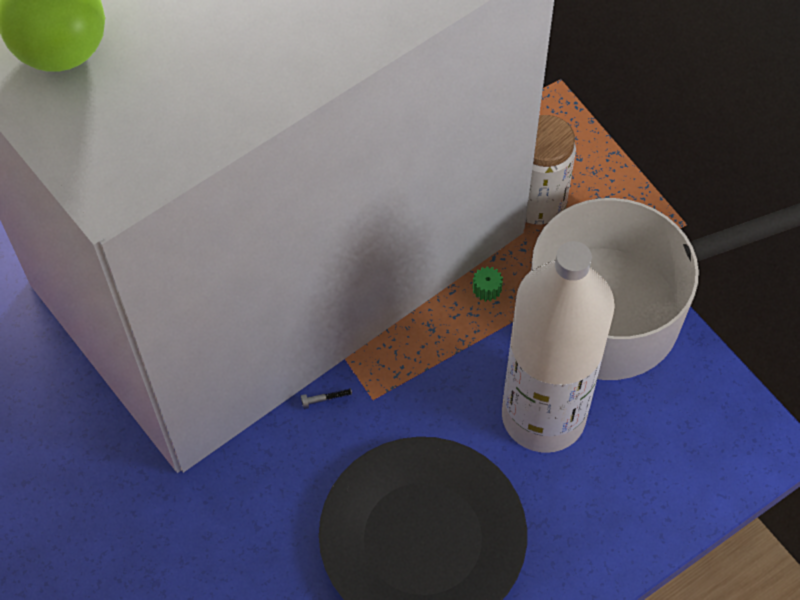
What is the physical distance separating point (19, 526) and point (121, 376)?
0.195 meters

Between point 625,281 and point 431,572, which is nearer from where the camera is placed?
point 431,572

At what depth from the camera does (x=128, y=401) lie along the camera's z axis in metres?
1.418

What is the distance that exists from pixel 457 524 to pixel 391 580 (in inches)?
3.44

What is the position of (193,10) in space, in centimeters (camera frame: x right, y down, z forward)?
(-17.2, -24.2, 116.7)

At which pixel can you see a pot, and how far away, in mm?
(645, 270), 1539 mm

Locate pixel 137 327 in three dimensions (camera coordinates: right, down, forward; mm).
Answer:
(-219, 23, 1169)

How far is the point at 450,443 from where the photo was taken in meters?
1.420

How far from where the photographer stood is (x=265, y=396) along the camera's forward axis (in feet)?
4.684

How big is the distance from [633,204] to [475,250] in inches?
6.93

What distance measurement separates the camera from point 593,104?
6.854 feet

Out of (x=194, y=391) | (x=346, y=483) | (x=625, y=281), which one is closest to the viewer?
(x=194, y=391)

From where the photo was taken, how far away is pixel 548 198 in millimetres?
1525

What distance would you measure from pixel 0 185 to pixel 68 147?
0.212 m

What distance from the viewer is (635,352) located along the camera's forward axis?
1424mm

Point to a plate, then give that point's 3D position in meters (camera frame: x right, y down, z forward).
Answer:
(423, 525), at (0.023, 0.225, 1.393)

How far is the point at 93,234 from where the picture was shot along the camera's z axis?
105.5 centimetres

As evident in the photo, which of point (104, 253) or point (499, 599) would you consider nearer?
point (104, 253)

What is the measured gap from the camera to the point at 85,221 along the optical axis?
3.482ft
